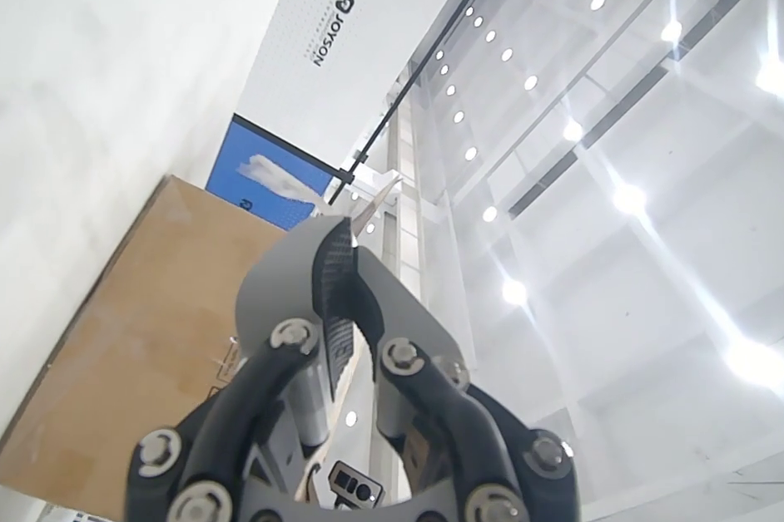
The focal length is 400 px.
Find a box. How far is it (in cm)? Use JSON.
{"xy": [148, 346], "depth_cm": 25.8}
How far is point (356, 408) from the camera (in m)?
6.632
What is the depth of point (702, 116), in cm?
453.1
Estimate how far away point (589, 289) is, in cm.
529.4
